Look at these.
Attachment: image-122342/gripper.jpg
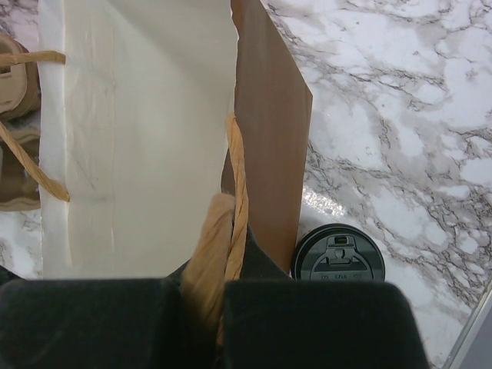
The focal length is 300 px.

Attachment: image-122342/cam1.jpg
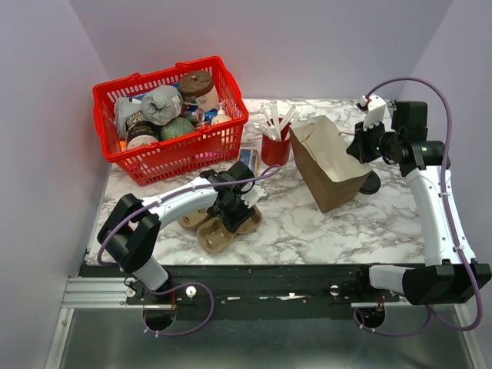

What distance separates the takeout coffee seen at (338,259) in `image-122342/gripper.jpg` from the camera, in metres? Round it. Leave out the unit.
0.29
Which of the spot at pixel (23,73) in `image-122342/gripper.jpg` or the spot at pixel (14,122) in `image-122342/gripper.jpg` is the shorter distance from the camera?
spot at pixel (23,73) in `image-122342/gripper.jpg`
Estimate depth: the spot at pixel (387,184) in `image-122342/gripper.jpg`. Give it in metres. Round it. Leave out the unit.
0.40
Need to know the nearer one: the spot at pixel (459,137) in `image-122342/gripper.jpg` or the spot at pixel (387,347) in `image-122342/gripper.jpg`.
spot at pixel (387,347) in `image-122342/gripper.jpg`
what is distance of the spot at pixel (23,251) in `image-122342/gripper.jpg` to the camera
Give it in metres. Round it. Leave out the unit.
0.43
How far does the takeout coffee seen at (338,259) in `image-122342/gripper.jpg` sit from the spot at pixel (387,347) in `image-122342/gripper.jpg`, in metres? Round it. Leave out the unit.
0.27
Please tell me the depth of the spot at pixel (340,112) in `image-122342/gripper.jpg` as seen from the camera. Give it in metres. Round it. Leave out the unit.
0.41
